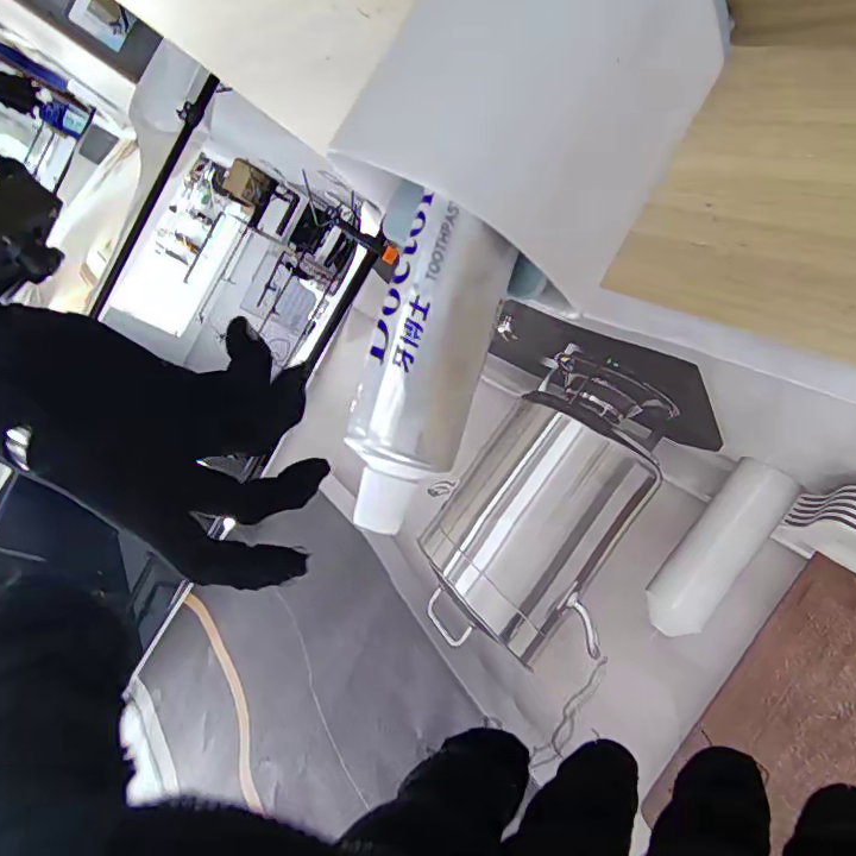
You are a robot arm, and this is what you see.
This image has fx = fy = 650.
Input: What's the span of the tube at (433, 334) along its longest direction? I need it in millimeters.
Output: 98 mm
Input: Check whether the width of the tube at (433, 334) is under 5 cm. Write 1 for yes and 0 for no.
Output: 1
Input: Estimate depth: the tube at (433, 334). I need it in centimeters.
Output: 18.7 cm
